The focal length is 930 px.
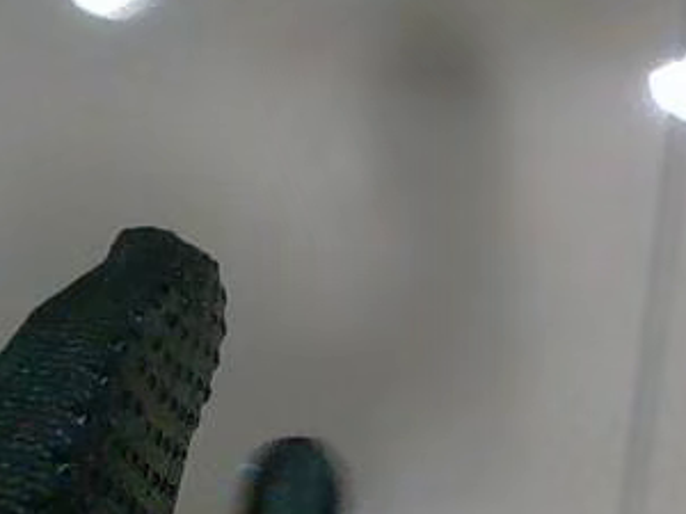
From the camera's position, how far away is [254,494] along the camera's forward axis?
25.66 inches

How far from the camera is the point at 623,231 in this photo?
2.254 feet

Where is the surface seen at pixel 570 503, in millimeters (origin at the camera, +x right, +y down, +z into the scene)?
(160, 173, 661)

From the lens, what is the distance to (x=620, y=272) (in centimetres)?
68.3

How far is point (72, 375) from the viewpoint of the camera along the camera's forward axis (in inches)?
2.89

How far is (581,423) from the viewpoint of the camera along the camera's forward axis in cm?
66.7

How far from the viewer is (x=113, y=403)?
72 mm

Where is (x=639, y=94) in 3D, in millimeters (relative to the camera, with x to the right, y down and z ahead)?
(229, -126, 703)

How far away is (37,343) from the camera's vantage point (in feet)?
0.261

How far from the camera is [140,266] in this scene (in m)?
0.094

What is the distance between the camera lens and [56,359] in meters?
0.076
